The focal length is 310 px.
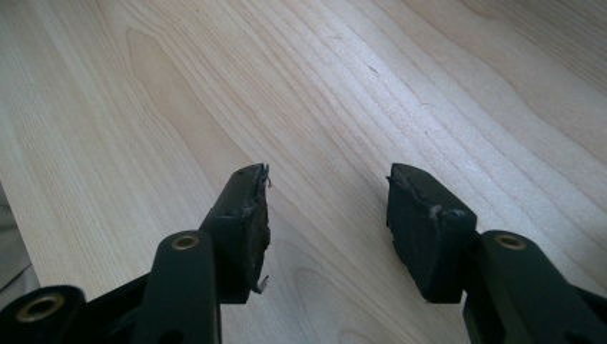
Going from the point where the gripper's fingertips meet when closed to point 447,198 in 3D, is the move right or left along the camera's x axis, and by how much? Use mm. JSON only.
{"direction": "right", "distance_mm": 26}

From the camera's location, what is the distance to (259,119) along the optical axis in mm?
150

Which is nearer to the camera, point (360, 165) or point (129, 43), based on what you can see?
point (360, 165)

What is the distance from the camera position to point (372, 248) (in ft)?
0.408

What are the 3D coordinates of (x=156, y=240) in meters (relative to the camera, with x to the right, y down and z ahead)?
(-0.073, 0.034, 0.156)

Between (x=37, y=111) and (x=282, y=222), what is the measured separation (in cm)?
18.6

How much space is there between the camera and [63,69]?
0.200 m

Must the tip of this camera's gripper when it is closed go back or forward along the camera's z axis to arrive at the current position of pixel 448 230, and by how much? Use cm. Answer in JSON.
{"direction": "back", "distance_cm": 4.4}

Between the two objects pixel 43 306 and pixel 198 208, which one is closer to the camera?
pixel 43 306

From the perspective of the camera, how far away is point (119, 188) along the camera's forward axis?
0.169m

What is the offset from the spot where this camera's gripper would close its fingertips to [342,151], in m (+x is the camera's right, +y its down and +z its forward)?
(0.008, -0.015, 0.023)

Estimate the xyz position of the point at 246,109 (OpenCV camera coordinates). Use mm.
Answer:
(-28, -31, 153)

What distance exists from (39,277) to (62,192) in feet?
0.160

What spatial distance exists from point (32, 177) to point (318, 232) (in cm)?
18.6

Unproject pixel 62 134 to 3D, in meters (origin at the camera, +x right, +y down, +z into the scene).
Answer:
(-0.148, -0.023, 0.190)

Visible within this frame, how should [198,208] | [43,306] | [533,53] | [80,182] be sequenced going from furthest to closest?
[80,182] → [198,208] → [533,53] → [43,306]

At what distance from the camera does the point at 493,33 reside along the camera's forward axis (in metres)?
0.126

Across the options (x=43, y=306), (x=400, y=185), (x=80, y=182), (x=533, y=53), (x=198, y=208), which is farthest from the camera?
(x=80, y=182)

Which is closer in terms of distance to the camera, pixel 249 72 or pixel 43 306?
pixel 43 306

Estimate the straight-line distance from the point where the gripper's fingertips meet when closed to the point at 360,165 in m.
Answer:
0.026

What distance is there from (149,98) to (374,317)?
0.522ft

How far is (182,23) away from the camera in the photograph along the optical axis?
177mm

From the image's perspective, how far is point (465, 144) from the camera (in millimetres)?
121

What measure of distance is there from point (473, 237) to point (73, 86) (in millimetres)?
232

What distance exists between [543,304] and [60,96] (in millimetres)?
252

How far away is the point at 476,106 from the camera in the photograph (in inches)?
4.84

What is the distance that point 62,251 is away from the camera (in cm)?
17.4
